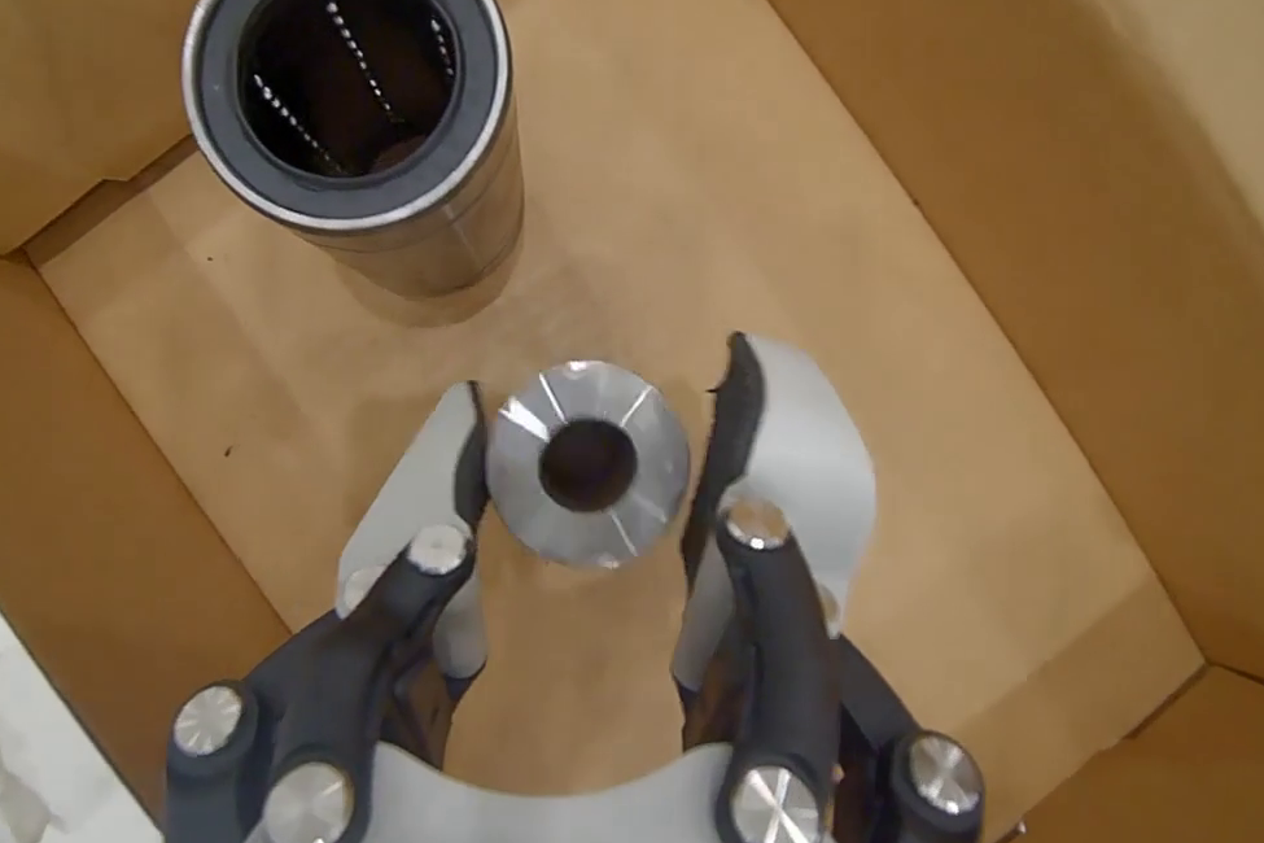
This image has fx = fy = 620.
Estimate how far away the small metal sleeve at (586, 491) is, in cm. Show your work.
True span ≈ 3.6 cm
Opposite edges: (582, 566), (594, 362)
Apparent span = √((594 − 582)² + (566 − 362)²) = 204 px
Distance from the camera = focal length × true span ÷ apparent span = 620 × 3.6 ÷ 204 = 10.9 cm
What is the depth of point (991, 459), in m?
0.159
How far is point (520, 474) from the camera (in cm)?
11.0
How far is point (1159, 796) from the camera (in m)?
0.142
